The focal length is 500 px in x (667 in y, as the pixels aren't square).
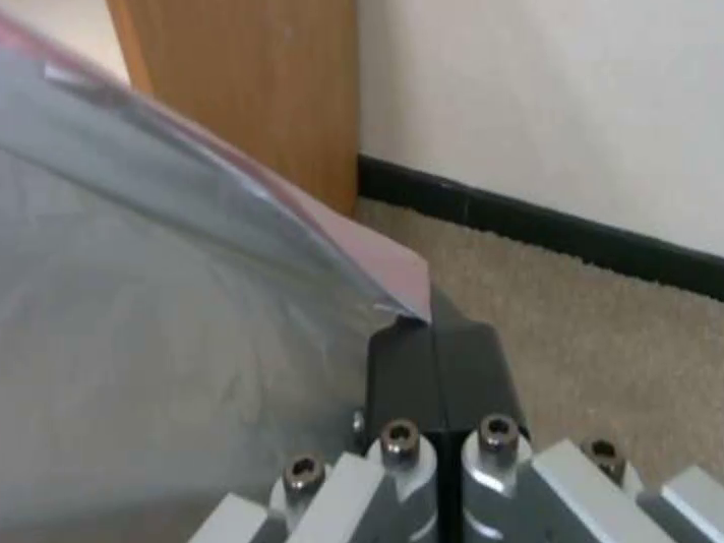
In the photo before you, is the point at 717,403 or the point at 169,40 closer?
the point at 169,40

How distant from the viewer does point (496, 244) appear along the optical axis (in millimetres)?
686

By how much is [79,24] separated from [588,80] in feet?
1.635

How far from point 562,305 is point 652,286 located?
0.129 metres

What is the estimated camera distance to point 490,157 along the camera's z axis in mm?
654

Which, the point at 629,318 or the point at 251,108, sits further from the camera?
the point at 629,318

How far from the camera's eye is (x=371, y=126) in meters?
0.690

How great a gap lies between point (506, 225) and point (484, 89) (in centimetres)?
15.8

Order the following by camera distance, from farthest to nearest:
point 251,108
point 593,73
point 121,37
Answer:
point 593,73 > point 251,108 > point 121,37

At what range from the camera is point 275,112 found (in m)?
0.442

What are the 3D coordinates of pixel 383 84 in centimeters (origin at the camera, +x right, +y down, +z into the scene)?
(3.0, -18.3, 64.1)

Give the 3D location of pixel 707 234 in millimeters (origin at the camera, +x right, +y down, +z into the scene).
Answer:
(452, -36, 613)

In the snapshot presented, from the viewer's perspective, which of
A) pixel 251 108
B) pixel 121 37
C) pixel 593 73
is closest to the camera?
pixel 121 37

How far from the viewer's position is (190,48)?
1.029 ft

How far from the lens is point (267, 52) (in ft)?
1.345

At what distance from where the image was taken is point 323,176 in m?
0.590

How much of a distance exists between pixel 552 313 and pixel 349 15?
0.378 meters

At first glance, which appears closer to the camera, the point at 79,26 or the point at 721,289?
the point at 79,26

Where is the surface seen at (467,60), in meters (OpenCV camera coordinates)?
(0.127, -0.190, 0.582)

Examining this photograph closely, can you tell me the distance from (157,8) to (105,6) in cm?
2.8

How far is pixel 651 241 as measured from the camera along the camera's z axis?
0.637 meters

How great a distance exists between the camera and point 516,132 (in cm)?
61.8

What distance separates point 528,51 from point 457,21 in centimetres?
8.5
